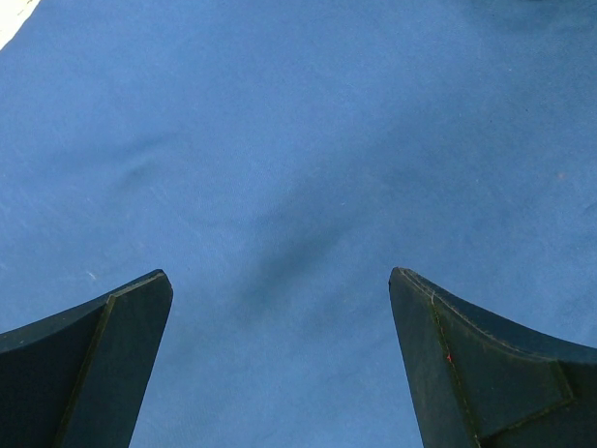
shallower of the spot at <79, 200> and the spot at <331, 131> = The spot at <331, 131>
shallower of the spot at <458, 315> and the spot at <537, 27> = The spot at <458, 315>
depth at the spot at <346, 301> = 23 centimetres
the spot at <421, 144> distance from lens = 21 centimetres
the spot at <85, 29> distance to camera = 24 centimetres
